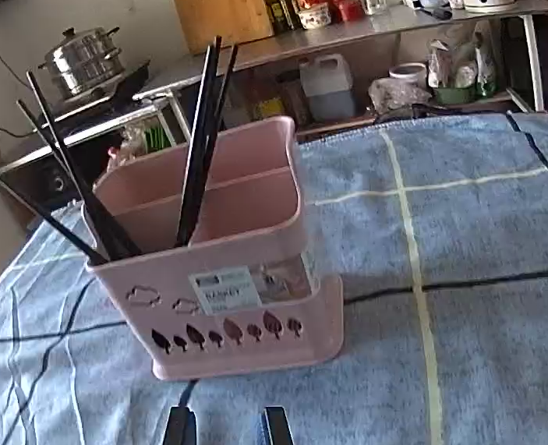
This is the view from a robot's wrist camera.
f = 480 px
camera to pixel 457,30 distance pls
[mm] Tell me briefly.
Pixel 457,30 is at a depth of 1345 mm.

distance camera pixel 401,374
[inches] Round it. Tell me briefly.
The distance between the lens and pixel 401,374 is 11 in.

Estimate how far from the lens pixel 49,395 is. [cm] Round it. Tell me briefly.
Pixel 49,395 sits 36 cm from the camera.

